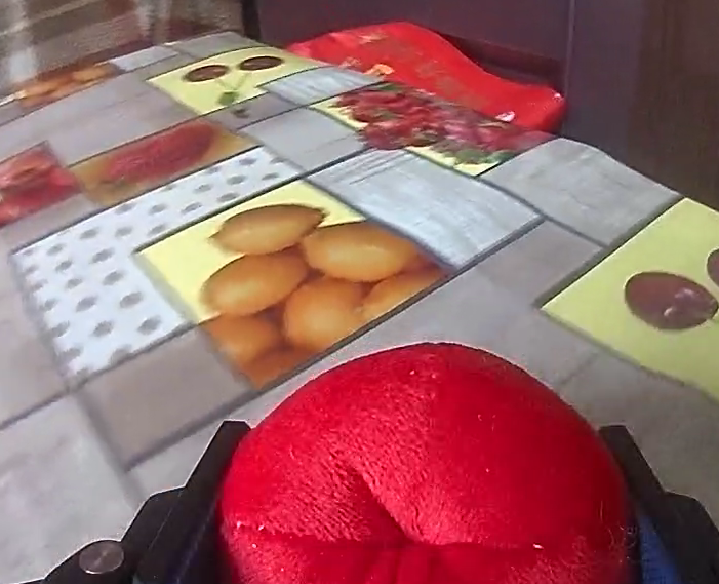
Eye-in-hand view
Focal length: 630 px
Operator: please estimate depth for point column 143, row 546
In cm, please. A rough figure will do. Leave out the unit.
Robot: 8
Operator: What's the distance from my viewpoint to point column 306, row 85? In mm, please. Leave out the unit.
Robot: 458
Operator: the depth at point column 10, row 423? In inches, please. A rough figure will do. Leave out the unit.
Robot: 8
